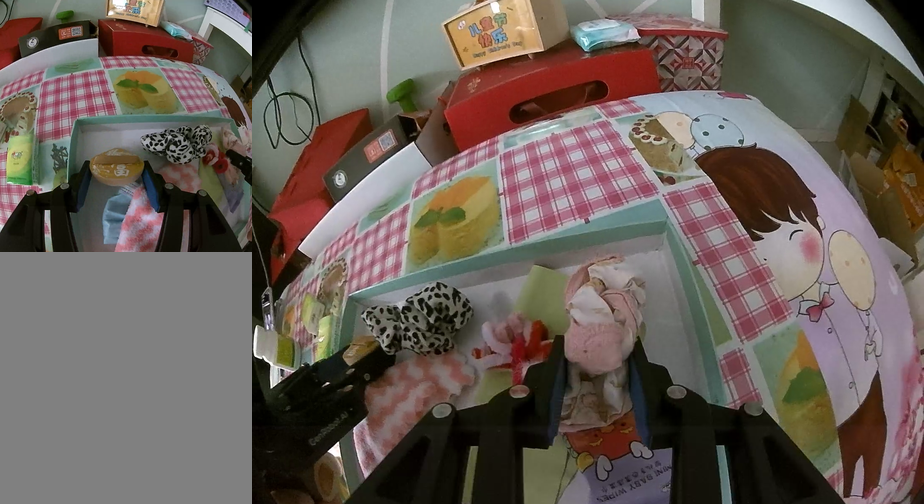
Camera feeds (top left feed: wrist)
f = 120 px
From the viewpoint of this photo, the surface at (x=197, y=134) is 4 in away.
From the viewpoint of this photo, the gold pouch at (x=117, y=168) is 4 in away.
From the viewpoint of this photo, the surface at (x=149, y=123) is 6 in away.
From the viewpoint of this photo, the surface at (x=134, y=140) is 6 in away.
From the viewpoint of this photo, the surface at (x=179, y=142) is 4 in away.
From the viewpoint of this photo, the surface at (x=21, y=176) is 3 in away.
